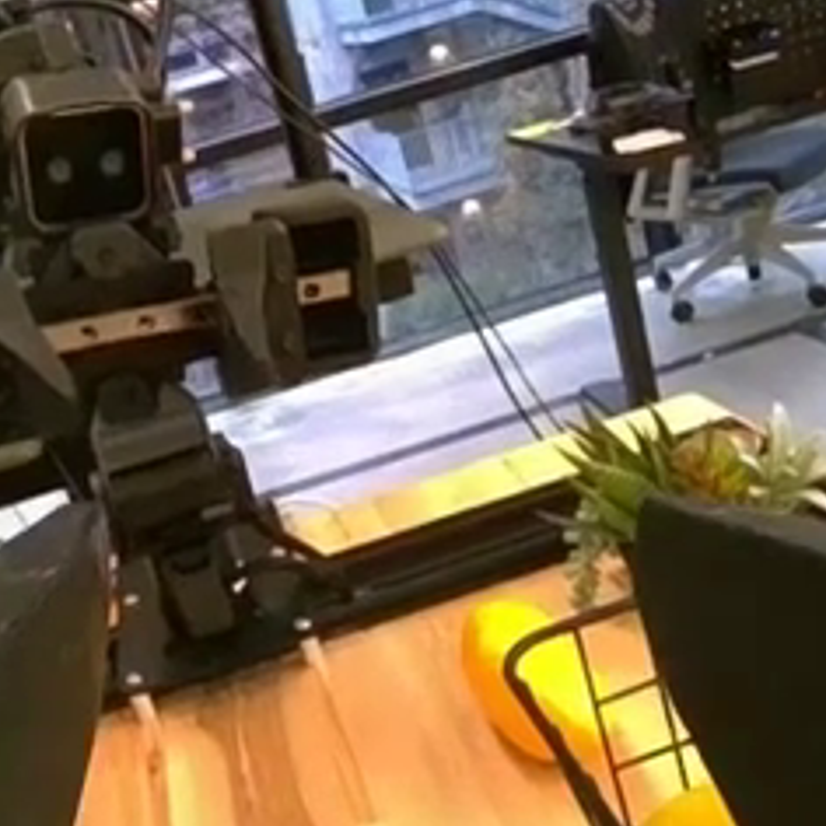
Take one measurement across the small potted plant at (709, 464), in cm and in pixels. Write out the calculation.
Real size ≈ 12.8 cm
Endpoints: (570, 518), (799, 430)
Apparent size = √((799 - 570)² + (518 - 430)²) = 245 px
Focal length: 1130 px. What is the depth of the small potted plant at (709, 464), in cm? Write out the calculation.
Depth = focal length × real size / apparent size = 1130 × 12.8 / 245 = 59.0 cm
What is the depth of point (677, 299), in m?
3.54
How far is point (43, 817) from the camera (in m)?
0.08
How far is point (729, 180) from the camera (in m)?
3.43
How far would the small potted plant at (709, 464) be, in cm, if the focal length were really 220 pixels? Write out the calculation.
Depth = focal length × real size / apparent size = 220 × 12.8 / 245 = 11.5 cm
